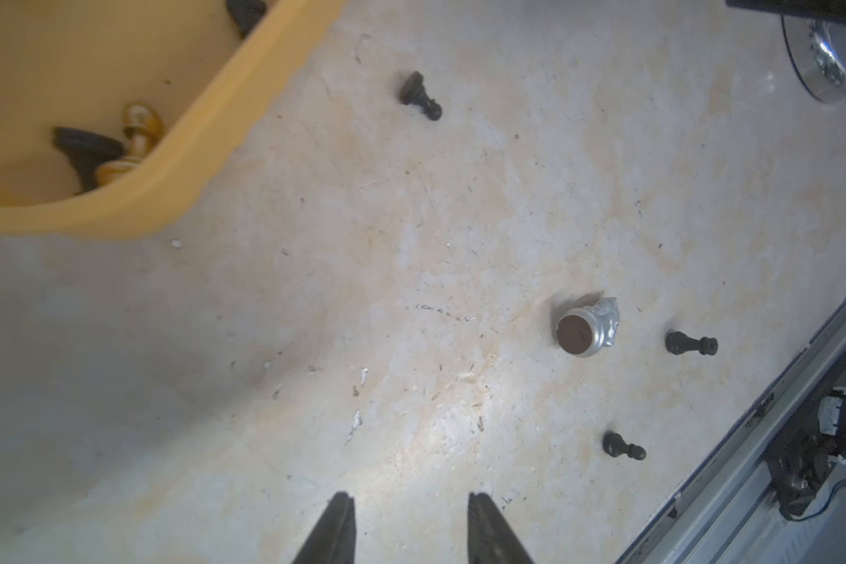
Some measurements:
does the yellow rounded plastic storage box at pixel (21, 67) fall within 12 in of gripper tips
(A) Yes
(B) No
A

